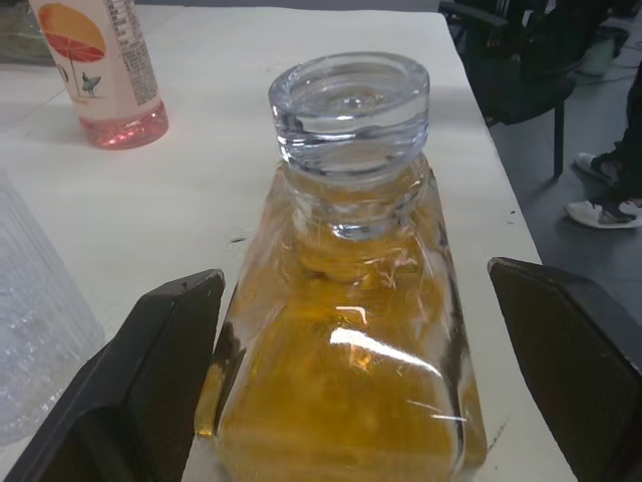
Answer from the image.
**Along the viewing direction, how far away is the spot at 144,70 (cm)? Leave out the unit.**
27.5

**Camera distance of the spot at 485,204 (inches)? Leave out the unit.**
9.6

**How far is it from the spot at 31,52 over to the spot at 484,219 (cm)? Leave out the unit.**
46.2

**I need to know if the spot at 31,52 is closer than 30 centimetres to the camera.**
No.

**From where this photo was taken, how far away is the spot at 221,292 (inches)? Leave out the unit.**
3.8

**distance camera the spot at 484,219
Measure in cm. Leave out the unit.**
23.3

